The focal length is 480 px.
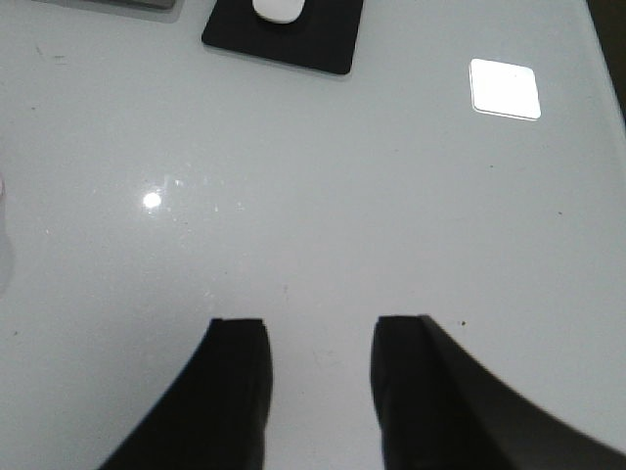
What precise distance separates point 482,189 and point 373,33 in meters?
0.23

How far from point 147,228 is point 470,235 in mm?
287

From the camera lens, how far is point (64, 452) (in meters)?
0.32

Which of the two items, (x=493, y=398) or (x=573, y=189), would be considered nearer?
(x=493, y=398)

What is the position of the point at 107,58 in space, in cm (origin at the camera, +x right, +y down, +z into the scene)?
(-20.6, -16.8, 49.4)

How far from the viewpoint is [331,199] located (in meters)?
0.44

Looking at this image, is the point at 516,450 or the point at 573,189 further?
the point at 573,189

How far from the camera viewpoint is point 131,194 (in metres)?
0.42

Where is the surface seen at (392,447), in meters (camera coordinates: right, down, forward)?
(0.015, 0.041, 0.089)

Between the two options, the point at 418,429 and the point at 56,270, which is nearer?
the point at 418,429

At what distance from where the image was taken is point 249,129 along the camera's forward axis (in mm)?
472

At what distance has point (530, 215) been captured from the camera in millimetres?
462

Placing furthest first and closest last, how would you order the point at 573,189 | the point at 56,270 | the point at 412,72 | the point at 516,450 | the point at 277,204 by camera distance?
the point at 412,72, the point at 573,189, the point at 277,204, the point at 56,270, the point at 516,450

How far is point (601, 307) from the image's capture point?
0.42 meters

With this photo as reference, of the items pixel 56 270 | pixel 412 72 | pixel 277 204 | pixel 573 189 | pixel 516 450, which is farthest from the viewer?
pixel 412 72

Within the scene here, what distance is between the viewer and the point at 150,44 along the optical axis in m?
0.51

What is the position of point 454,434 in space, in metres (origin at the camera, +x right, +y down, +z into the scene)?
(0.024, 0.034, 0.079)

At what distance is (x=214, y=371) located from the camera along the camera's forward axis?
3.60 inches

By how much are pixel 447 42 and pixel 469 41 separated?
0.096 feet

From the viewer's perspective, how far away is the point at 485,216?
0.46 metres

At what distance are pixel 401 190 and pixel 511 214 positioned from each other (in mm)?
106

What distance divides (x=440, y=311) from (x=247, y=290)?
0.16m

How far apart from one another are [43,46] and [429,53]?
0.41m
